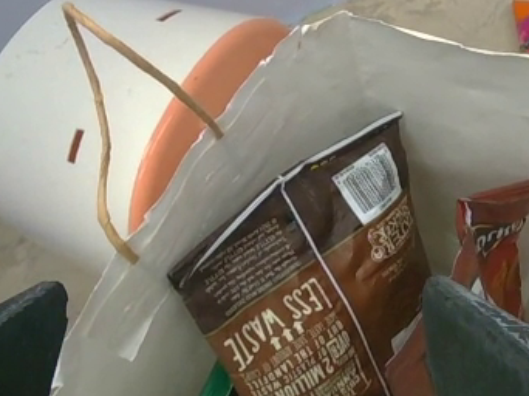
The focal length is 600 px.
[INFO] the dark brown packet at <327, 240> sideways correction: Right 4 cm.
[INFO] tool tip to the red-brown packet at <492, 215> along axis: 13 cm.
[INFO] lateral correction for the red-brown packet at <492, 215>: Right.
